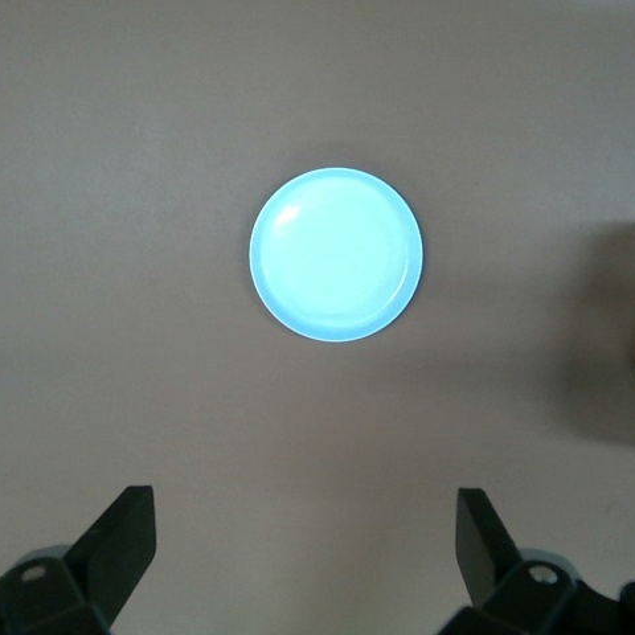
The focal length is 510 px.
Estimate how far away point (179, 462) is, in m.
0.613
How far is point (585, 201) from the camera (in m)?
0.559
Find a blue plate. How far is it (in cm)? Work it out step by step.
Location: (336, 254)
Endpoints: (274, 193), (397, 316)
Apparent span = sqrt((397 - 274)^2 + (316 - 193)^2) = 174 px
Real span ≈ 18.7 cm
Distance from the camera = focal length * real span / apparent span = 510 * 18.7 / 174 = 54.8 cm
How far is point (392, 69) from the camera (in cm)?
53.6
